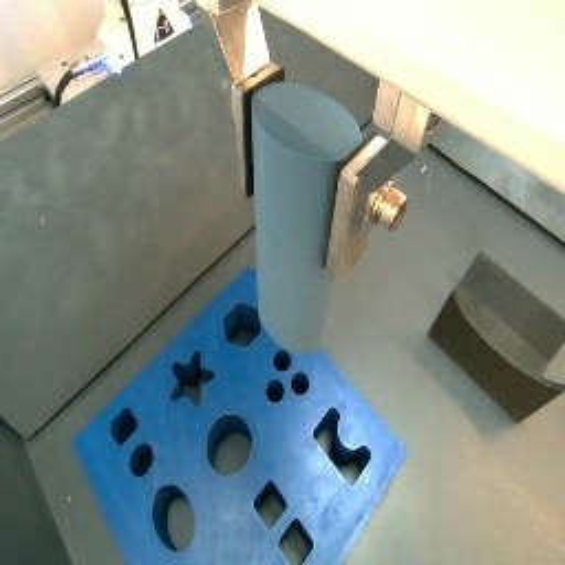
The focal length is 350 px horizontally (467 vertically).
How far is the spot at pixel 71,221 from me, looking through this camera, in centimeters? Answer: About 38.6 cm
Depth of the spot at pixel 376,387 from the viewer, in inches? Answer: About 16.1 in
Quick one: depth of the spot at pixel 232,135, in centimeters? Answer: About 47.5 cm
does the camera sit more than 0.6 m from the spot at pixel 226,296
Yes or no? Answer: No
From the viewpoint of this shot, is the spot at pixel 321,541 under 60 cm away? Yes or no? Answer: Yes
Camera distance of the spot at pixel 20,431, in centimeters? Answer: About 37.5 cm
